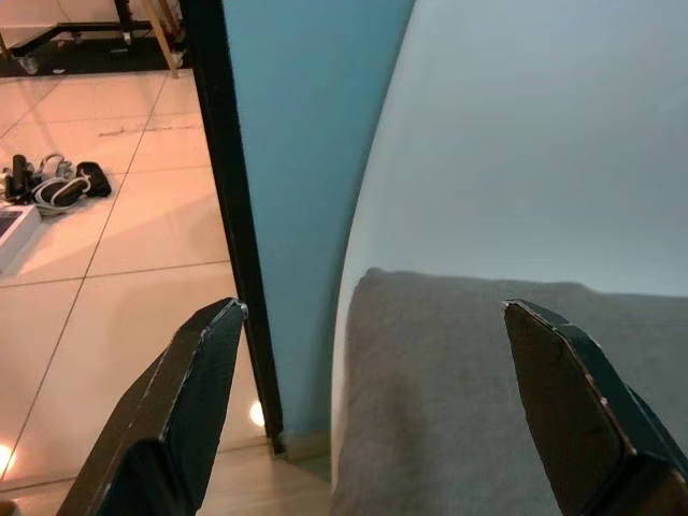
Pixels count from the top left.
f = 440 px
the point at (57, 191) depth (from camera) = 49in
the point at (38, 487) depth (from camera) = 28in
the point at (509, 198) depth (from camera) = 13in
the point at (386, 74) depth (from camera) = 14in
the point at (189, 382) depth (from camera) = 3in
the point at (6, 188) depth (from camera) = 50in
